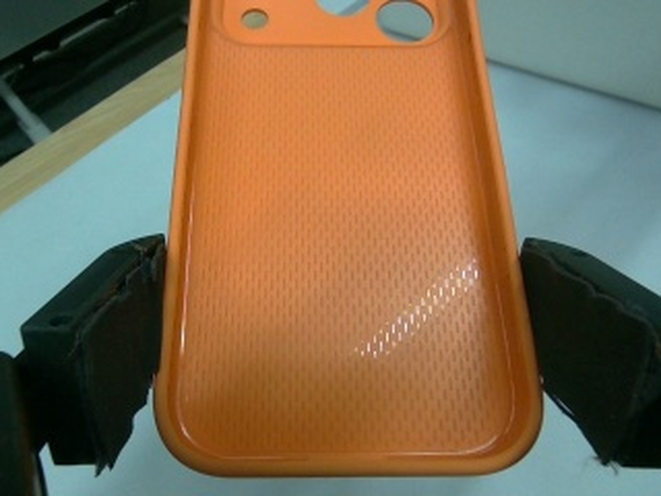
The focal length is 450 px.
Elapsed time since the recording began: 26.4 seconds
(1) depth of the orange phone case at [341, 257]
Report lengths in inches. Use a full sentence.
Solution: Seen from the camera, the orange phone case at [341, 257] lies at a depth of 3.8 inches.
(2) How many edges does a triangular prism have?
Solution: Nine edges
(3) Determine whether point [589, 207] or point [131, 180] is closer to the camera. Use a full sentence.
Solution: Out of point [589, 207] and point [131, 180], closest to the camera is point [589, 207].
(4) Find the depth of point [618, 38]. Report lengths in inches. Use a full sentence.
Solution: The distance from the camera to point [618, 38] is 11.1 inches.
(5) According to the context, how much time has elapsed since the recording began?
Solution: The elapsed time since the recording began is 26.4 seconds.
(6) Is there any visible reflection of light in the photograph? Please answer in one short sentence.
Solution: Yes, a bright streak of reflected light is visible on the lower right part of the textured surface.
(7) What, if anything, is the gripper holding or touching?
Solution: The gripper is holding a phone case between its two jaws.
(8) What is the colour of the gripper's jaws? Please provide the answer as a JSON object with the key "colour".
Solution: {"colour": "black"}
